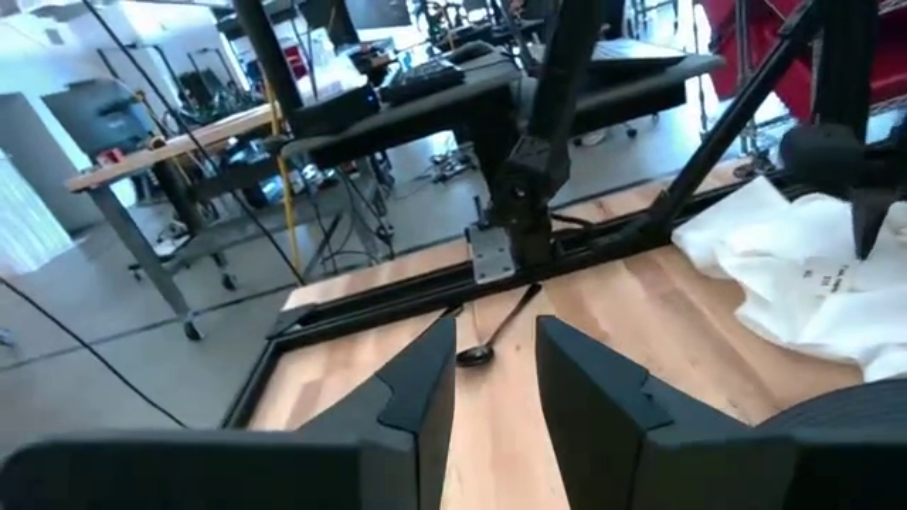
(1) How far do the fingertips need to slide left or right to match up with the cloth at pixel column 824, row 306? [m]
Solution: right: 0.290m
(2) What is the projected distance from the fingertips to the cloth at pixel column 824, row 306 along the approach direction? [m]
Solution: roughly 0.242m
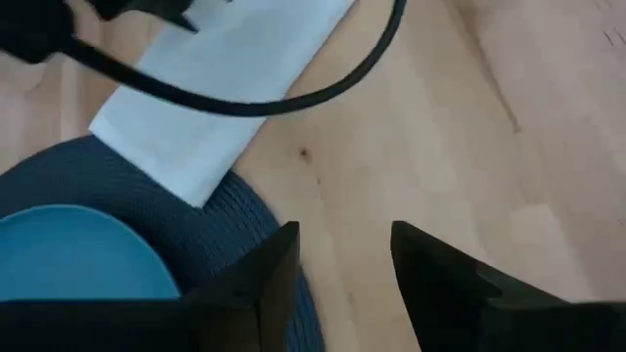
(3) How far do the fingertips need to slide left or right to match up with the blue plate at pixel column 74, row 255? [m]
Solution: left: 0.194m
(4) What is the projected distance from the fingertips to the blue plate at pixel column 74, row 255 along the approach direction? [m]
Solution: roughly 0.108m
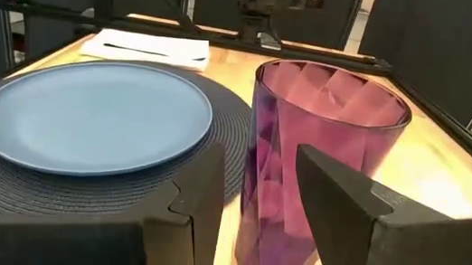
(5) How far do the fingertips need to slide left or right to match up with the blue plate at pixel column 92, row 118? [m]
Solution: left: 0.184m
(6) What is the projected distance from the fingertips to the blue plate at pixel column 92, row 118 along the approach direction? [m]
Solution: roughly 0.237m
